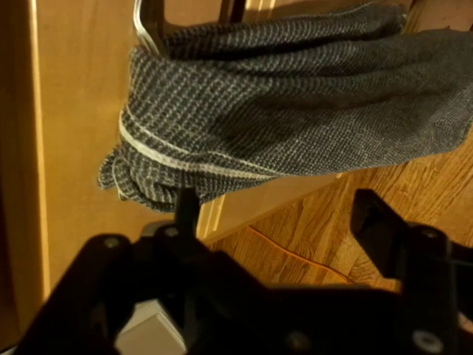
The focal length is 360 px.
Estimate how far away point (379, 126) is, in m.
0.284
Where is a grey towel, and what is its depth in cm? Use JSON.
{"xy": [302, 95], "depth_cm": 21.0}
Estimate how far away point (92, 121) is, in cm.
19.2
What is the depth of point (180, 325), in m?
0.110
